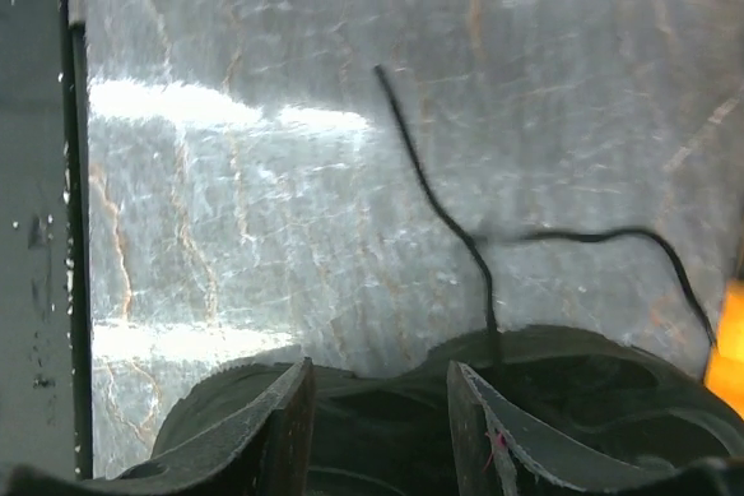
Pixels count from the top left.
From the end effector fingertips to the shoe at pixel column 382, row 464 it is 2 in.
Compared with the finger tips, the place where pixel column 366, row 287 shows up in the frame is higher.
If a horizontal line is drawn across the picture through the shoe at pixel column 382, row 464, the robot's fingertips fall above it.
